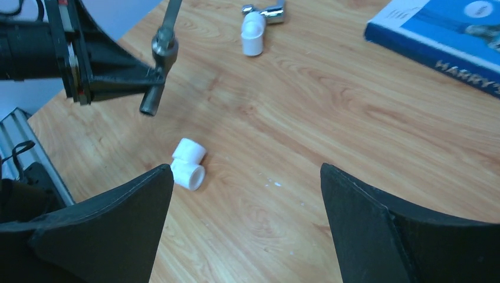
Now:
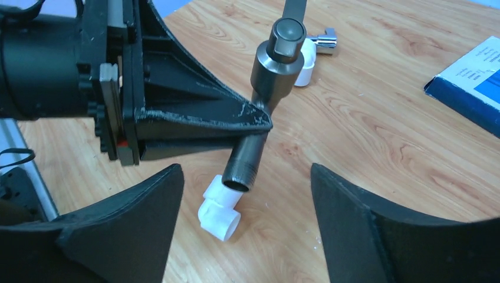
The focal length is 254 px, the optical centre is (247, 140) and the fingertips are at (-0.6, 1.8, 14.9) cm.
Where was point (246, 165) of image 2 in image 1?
[151, 101]
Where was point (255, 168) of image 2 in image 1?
[156, 104]
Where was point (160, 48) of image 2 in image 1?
[95, 37]
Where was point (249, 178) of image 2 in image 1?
[153, 108]
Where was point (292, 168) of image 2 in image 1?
[248, 125]
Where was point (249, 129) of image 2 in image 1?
[151, 83]
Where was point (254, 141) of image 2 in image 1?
[155, 89]
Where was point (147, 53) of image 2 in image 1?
[87, 41]
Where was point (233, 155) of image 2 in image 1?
[144, 98]
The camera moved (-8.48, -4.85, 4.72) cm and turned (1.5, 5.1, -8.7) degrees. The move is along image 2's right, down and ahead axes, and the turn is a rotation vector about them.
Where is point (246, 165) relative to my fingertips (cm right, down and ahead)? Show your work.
Same point in image 1: (151, 101)
Lens distortion: small
With the camera's turn undone = (151, 101) rotated by (-1.5, -5.1, 8.7) degrees = (132, 90)
Disparity in x = 132 − 246 = -114 px
Pixels from centre = 132 − 247 = -115 px
Depth = (focal length × move right − pixels from centre × move ahead) ÷ disparity = (254 × (-8.48) − (-115) × 4.72) ÷ (-114) = (-2153.92 − (-542.8)) ÷ (-114) = -1611.12 ÷ (-114) = 14.1 cm
Right of the camera = (x − centre x) × depth ÷ focal length = (246 − 247) × 14.1 ÷ 254 = -0.1 cm
Down from the camera = (y − centre y) × depth ÷ focal length = (165 − 140) × 14.1 ÷ 254 = 1.4 cm
From the fingertips = (right, down, depth) − fingertips = (-0.1, 1.4, 14.1) − (-0.6, 1.8, 14.9) = (0.5, -0.4, -0.8) cm
If I closed now, would that point be between the fingertips? yes
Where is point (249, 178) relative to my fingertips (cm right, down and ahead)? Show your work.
Same point in image 1: (153, 108)
Lens distortion: small
With the camera's turn undone = (153, 108) rotated by (-1.5, -5.1, 8.7) degrees = (133, 98)
Disparity in x = 133 − 249 = -116 px
Pixels from centre = 133 − 247 = -114 px
Depth = (focal length × move right − pixels from centre × move ahead) ÷ disparity = (254 × (-8.48) − (-114) × 4.72) ÷ (-116) = (-2153.92 − (-538.08)) ÷ (-116) = -1615.84 ÷ (-116) = 13.9 cm
Right of the camera = (x − centre x) × depth ÷ focal length = (249 − 247) × 13.9 ÷ 254 = 0.1 cm
Down from the camera = (y − centre y) × depth ÷ focal length = (178 − 140) × 13.9 ÷ 254 = 2.1 cm
From the fingertips = (right, down, depth) − fingertips = (0.1, 2.1, 13.9) − (-0.6, 1.8, 14.9) = (0.7, 0.3, -1.0) cm
If I closed now, would that point be between the fingertips? yes
